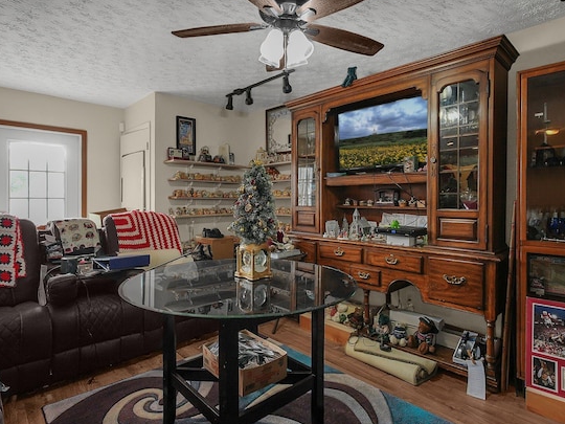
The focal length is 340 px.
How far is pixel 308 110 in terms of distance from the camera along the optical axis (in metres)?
3.36

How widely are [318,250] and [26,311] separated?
2206 millimetres

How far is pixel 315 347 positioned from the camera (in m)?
1.70

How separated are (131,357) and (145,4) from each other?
2.37 m

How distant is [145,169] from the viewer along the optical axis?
414 cm

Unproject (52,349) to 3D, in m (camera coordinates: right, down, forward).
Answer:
(-1.41, 0.84, 2.10)

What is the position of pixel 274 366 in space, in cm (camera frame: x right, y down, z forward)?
(-4, 73, 164)

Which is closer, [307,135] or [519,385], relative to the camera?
[519,385]

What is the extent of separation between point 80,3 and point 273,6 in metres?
1.42

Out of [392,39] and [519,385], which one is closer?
[519,385]

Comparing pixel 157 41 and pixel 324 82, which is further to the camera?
pixel 324 82

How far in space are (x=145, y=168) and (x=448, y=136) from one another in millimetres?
3300

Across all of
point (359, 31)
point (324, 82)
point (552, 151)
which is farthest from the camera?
point (324, 82)

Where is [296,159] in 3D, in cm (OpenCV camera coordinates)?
(14, -53, 350)

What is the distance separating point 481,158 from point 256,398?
2.06 m

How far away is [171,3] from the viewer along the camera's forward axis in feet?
6.99

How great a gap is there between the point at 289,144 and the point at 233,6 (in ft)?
7.03

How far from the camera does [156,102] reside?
3.96 meters

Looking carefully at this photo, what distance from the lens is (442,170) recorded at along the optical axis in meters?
2.45

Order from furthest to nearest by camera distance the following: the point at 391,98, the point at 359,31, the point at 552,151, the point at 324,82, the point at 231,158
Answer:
the point at 231,158, the point at 324,82, the point at 391,98, the point at 359,31, the point at 552,151

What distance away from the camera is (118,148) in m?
4.65

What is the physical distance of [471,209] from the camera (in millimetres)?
2295

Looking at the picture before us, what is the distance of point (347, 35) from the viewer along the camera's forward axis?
180cm
